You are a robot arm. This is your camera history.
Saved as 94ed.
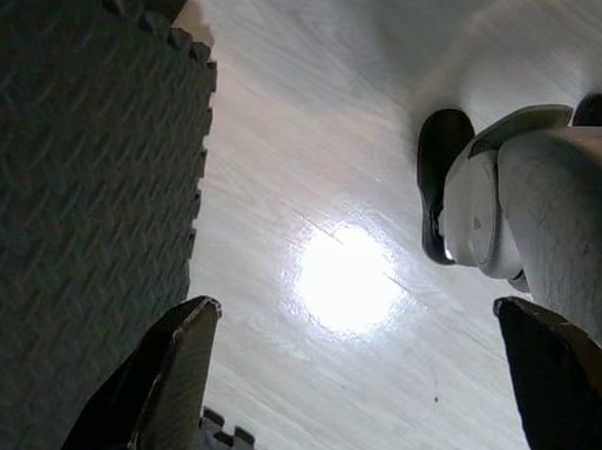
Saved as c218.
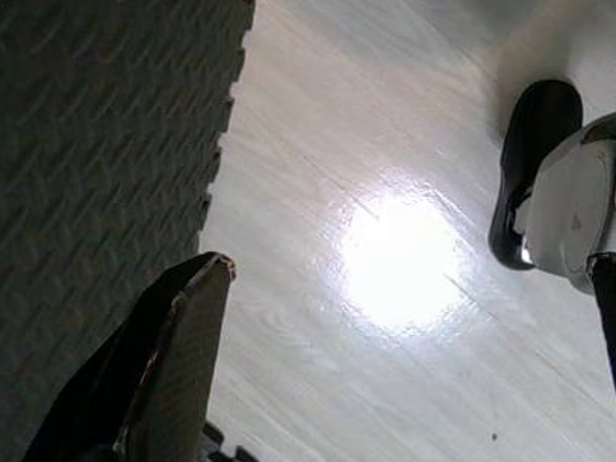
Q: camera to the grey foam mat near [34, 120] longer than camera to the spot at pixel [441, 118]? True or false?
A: false
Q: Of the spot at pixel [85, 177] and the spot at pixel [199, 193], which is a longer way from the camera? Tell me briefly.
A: Looks like the spot at pixel [199, 193].
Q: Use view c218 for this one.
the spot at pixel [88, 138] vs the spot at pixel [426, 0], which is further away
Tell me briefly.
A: That would be the spot at pixel [426, 0].
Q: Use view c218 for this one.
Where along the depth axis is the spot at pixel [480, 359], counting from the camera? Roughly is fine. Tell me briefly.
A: About 680 millimeters.
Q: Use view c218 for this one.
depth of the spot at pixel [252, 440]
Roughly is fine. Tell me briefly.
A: 755 millimeters or so.
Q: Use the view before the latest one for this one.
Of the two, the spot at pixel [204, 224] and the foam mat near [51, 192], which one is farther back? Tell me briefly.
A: The more distant is the spot at pixel [204, 224].
